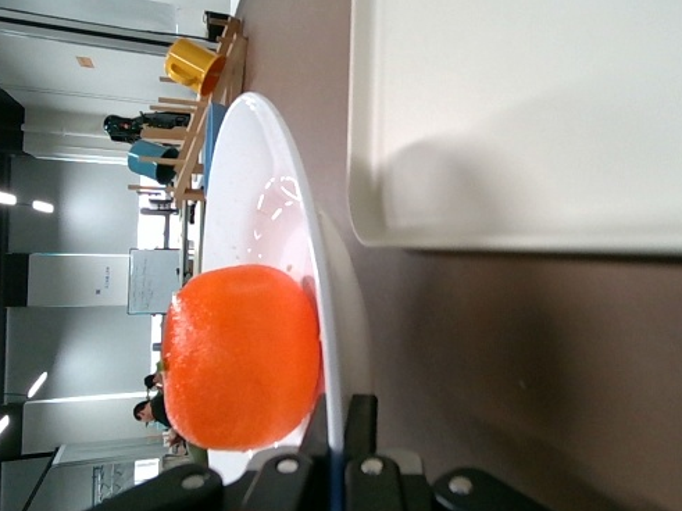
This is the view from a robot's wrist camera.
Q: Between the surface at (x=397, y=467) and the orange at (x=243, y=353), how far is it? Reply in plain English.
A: It comes to 0.073 metres.
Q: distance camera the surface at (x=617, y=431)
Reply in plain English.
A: Somewhere near 0.127 metres.
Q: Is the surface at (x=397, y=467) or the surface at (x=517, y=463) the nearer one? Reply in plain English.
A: Pretty sure it's the surface at (x=397, y=467).
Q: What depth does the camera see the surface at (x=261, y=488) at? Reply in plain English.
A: It's roughly 0.114 metres from the lens.
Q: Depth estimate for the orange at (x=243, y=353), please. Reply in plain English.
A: 0.178 metres.
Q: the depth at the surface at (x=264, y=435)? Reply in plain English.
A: 0.178 metres from the camera.
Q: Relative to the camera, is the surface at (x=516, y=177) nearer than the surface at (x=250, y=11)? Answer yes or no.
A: yes
